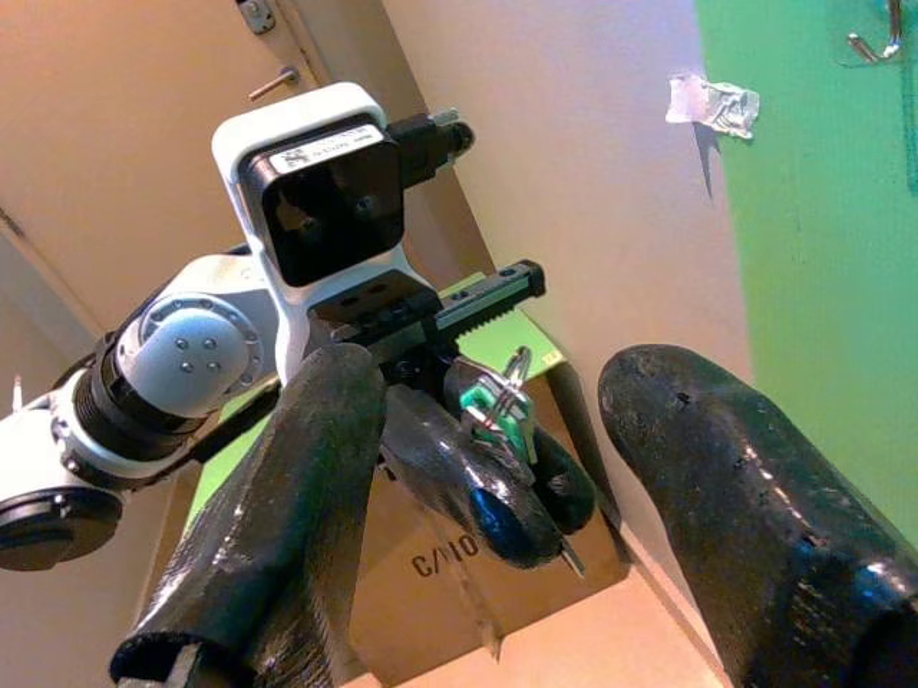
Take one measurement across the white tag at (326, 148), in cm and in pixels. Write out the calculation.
Actual span ≈ 3.0 cm
Edge pixels: (274, 165), (379, 131)
Apparent span = √((379 − 274)² + (165 − 131)²) = 110 px
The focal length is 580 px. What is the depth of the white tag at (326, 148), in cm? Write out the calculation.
Depth = focal length × actual span ÷ apparent span = 580 × 3.0 ÷ 110 = 15.8 cm
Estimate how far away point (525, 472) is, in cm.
11.4
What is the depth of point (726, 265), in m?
0.354
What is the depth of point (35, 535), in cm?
27.2
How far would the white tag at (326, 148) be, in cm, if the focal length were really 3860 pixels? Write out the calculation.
Depth = focal length × actual span ÷ apparent span = 3860 × 3.0 ÷ 110 = 105.3 cm
